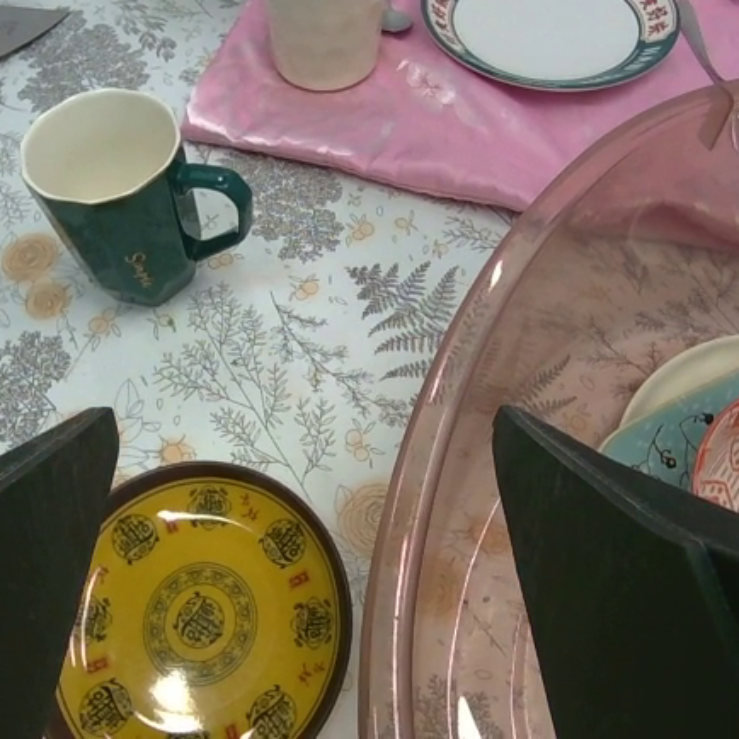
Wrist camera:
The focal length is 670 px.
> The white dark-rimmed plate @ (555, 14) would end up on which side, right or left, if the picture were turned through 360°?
right
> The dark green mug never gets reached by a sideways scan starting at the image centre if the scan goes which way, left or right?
right
